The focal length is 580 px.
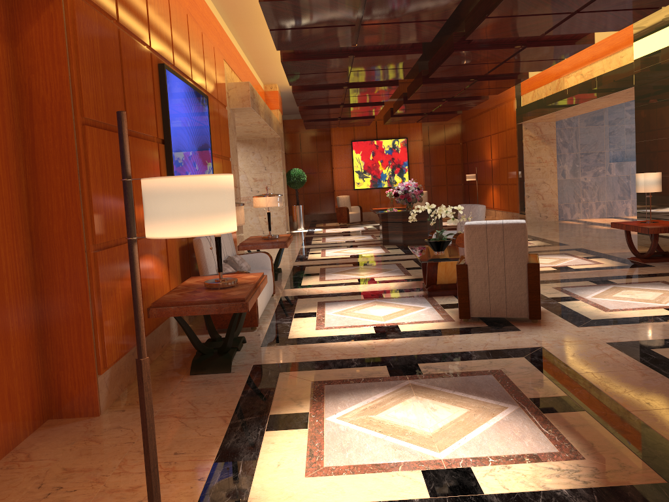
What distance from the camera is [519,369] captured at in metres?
4.09

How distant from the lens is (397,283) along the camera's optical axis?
7801 millimetres

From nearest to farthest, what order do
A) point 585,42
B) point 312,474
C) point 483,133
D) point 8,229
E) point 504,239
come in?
point 312,474
point 8,229
point 504,239
point 585,42
point 483,133

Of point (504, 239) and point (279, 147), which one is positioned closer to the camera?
point (504, 239)

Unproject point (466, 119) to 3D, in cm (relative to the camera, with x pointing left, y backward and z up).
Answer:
(-500, -2188, 410)

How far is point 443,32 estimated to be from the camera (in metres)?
11.1

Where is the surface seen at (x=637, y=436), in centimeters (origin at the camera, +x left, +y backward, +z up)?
(-156, -297, -107)

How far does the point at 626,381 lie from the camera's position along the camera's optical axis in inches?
147

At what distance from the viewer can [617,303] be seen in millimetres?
5892

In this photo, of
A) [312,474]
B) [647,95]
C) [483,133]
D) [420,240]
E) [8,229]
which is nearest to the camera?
[312,474]

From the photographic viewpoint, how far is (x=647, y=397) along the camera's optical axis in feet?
11.4

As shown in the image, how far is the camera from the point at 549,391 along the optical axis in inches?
143

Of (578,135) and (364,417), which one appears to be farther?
(578,135)

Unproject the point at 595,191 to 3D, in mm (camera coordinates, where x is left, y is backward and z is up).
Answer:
(-7284, -16156, 1004)

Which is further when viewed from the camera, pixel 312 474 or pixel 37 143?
pixel 37 143

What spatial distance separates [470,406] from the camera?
3477mm

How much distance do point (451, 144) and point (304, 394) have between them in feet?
65.6

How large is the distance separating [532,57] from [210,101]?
5441mm

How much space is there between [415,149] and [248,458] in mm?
18300

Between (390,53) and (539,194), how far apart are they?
28.9 ft

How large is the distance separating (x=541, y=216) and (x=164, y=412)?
14.2 m

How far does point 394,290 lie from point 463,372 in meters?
3.23

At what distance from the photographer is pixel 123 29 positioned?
14.8 ft
